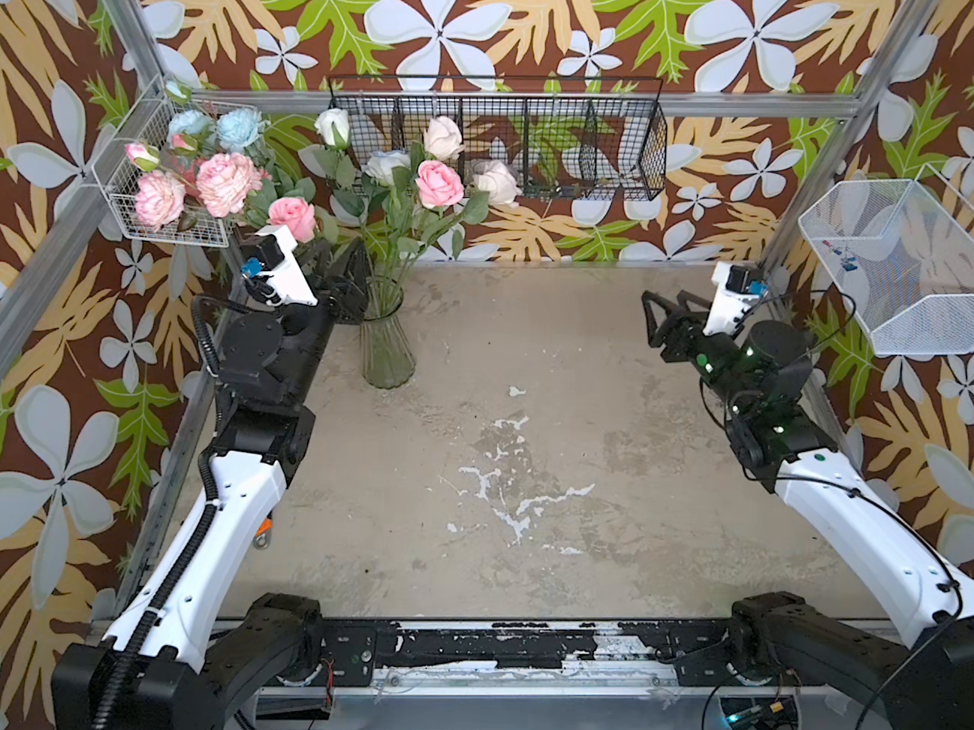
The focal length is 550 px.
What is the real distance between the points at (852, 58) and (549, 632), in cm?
103.3
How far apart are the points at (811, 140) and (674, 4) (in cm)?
40.6
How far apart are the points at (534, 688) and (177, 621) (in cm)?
52.2
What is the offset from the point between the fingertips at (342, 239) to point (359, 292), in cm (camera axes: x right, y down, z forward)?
2.7, 6.6, -2.7
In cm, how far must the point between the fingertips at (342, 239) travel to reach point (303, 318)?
12.2
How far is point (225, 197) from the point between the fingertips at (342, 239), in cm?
13.7
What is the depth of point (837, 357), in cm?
104.6
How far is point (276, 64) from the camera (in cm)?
92.1
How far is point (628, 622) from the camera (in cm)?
78.7
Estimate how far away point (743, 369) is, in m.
0.611
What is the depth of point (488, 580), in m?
0.823
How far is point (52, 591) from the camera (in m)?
0.702
